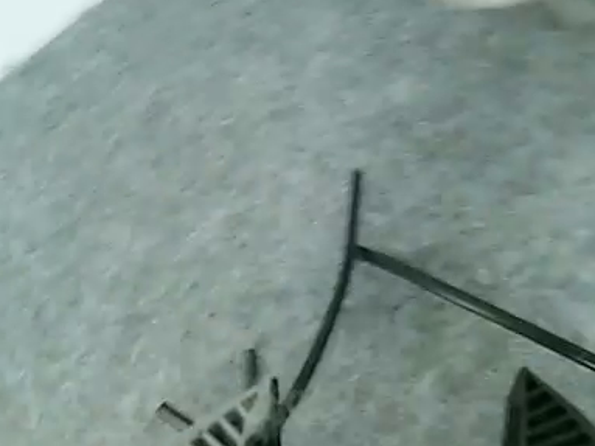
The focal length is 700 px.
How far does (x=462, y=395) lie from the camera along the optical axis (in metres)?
0.243

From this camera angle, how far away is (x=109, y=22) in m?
0.389

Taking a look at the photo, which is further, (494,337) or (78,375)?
(78,375)

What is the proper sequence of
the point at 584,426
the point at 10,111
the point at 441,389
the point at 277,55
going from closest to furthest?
the point at 584,426 → the point at 441,389 → the point at 277,55 → the point at 10,111

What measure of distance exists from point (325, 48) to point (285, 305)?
128 millimetres

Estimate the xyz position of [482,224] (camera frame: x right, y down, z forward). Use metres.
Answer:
(0.073, 0.000, 0.272)

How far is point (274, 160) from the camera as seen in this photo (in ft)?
1.038

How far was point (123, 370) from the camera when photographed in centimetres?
29.1

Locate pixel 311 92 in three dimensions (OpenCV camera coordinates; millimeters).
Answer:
(7, -59, 328)

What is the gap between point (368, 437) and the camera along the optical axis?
24.7 cm

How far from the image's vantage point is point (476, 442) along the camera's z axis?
0.235 metres

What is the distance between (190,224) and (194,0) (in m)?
0.130

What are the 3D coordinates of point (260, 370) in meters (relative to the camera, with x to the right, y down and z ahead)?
(-0.015, 0.058, 0.273)

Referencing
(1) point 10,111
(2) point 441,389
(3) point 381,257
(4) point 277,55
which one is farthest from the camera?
(1) point 10,111

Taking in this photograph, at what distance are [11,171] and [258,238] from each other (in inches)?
5.55

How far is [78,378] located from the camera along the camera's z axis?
0.971ft

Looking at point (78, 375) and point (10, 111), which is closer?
point (78, 375)

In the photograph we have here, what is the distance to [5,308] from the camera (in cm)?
32.4

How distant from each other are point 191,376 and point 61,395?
58 mm

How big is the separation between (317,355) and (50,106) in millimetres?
202

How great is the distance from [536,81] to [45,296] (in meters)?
0.233

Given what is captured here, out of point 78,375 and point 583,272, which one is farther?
point 78,375

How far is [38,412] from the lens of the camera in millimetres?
294
